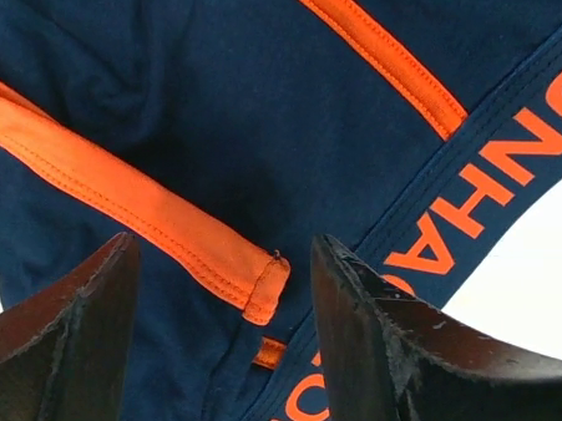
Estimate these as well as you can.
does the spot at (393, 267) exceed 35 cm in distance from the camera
No.
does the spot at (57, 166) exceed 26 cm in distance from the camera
No.
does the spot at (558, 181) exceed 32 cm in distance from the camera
No.
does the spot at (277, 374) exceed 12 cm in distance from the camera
Yes.
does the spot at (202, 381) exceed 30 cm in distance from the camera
No.
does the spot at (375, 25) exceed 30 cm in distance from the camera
No.
